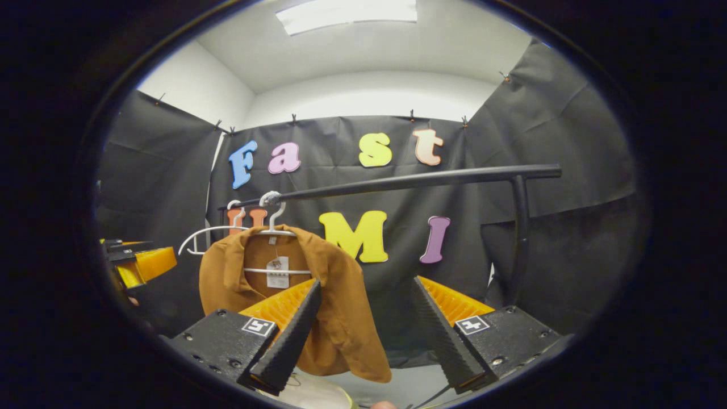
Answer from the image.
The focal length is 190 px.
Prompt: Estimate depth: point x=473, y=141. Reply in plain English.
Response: Looks like 36.2 inches.

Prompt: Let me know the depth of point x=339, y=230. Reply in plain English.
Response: It's 35.5 inches away.

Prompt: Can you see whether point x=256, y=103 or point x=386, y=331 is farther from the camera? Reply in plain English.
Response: Point x=256, y=103 lies farther out.

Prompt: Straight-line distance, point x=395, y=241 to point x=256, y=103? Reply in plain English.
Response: Around 90.1 inches, point to point.

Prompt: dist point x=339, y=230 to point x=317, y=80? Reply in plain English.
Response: It comes to 75.7 inches.

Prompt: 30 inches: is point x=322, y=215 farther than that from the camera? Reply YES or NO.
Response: YES

